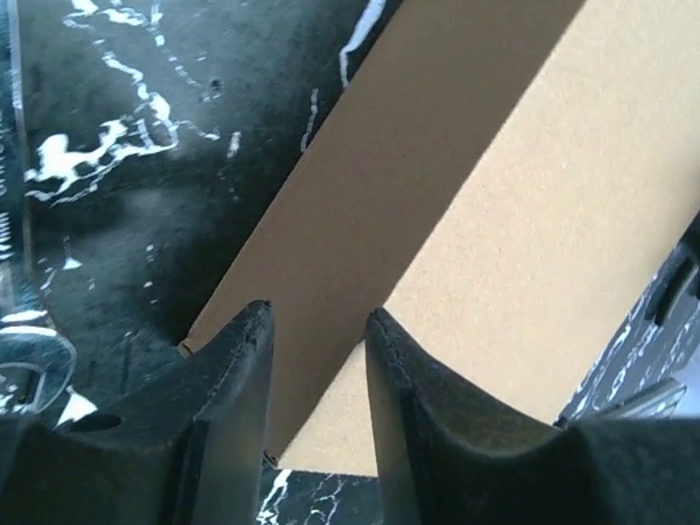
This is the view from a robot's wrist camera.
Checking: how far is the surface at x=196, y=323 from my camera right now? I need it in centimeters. Roughly 18.9 cm
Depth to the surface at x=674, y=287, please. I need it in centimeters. Roughly 56.1 cm
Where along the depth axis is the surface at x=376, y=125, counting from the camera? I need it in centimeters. Roughly 17.2 cm
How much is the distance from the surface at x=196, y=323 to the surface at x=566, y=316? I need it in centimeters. Roughly 14.4 cm
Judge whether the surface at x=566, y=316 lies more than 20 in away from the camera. No
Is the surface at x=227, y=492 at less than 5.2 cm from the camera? No
